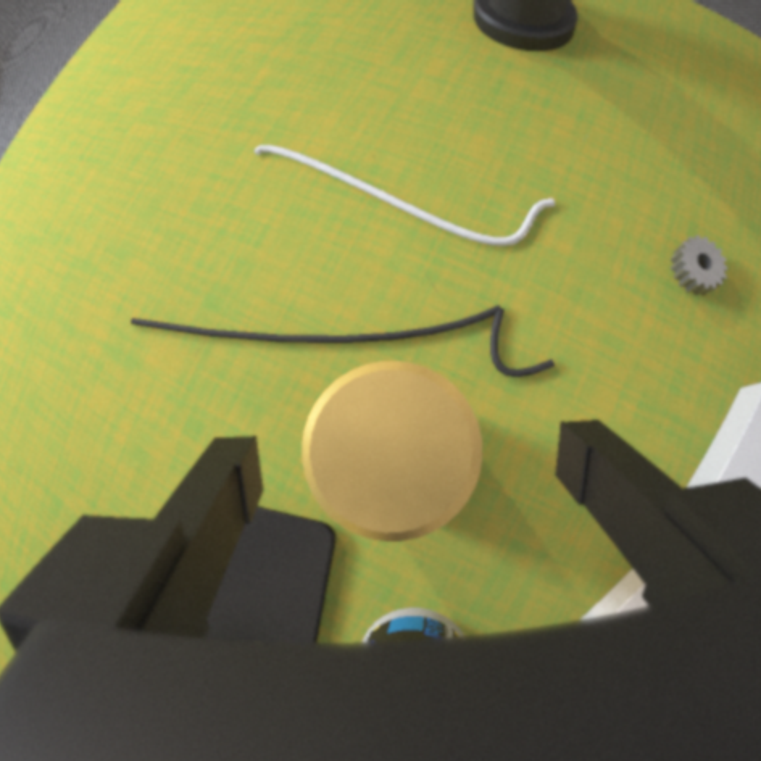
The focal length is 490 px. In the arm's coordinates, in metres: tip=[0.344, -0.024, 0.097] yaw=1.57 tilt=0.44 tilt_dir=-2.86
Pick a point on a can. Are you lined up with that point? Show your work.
Can: pixel (392, 450)
Going straight down, the gripper lands at: (418, 457)
Offset right in the picture ≈ -0.009 m
Offset up in the picture ≈ 0.003 m
Picture right, in the arm's axes = (cos(yaw), sin(yaw)) = (cos(1.57), sin(1.57)) = (0.001, 1.000)
Picture up, in the arm's axes = (-sin(yaw), cos(yaw)) = (-1.000, 0.001)
Move = offset right * picture right + offset up * picture up = -0.009 * (0.001, 1.000) + 0.003 * (-1.000, 0.001) = (-0.003, -0.009) m
Target = tip + move = (0.344, -0.024) + (-0.003, -0.009) = (0.341, -0.033) m
Length of the move = sqrt((-0.003)^2 + (-0.009)^2) = 0.009 m
Lined up (within 0.02 m)? 0.009 < 0.02, so yes
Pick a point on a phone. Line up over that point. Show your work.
Phone: pixel (274, 581)
Going straight down, the gripper lands at: (418, 457)
Offset right in the picture ≈ -0.096 m
Offset up in the picture ≈ -0.074 m
Picture right, in the arm's axes = (cos(yaw), sin(yaw)) = (cos(1.57), sin(1.57)) = (0.001, 1.000)
Picture up, in the arm's axes = (-sin(yaw), cos(yaw)) = (-1.000, 0.001)
Move = offset right * picture right + offset up * picture up = -0.096 * (0.001, 1.000) + (-0.074) * (-1.000, 0.001) = (0.074, -0.096) m
Target = tip + move = (0.344, -0.024) + (0.074, -0.096) = (0.418, -0.120) m
Length of the move = sqrt(0.074^2 + (-0.096)^2) = 0.121 m
Lined up to begin with (within 0.02 m)? 0.121 >= 0.02, so no
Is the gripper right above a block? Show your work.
Block: pixel (748, 437)
Going straight down, the gripper lands at: (418, 457)
Offset right in the picture ≈ 0.198 m
Offset up in the picture ≈ -0.006 m (as if seen from straight overhead; perspective puts the point's pixel above the landing spot)
Picture right, in the arm's axes = (cos(yaw), sin(yaw)) = (cos(1.57), sin(1.57)) = (0.001, 1.000)
Picture up, in the arm's axes = (-sin(yaw), cos(yaw)) = (-1.000, 0.001)
Move = offset right * picture right + offset up * picture up = 0.198 * (0.001, 1.000) + (-0.006) * (-1.000, 0.001) = (0.006, 0.198) m
Target = tip + move = (0.344, -0.024) + (0.006, 0.198) = (0.350, 0.174) m
Length of the move = sqrt(0.006^2 + 0.198^2) = 0.198 m
Lined up (within 0.02 m)? 0.198 >= 0.02, so no
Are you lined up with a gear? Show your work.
Gear: pixel (690, 270)
Going straight down, the gripper lands at: (418, 457)
Offset right in the picture ≈ 0.182 m
Offset up in the picture ≈ 0.104 m
Picture right, in the arm's axes = (cos(yaw), sin(yaw)) = (cos(1.57), sin(1.57)) = (0.001, 1.000)
Picture up, in the arm's axes = (-sin(yaw), cos(yaw)) = (-1.000, 0.001)
Move = offset right * picture right + offset up * picture up = 0.182 * (0.001, 1.000) + 0.104 * (-1.000, 0.001) = (-0.104, 0.182) m
Target = tip + move = (0.344, -0.024) + (-0.104, 0.182) = (0.240, 0.158) m
Length of the move = sqrt((-0.104)^2 + 0.182^2) = 0.210 m
Lined up (within 0.02 m)? 0.210 >= 0.02, so no
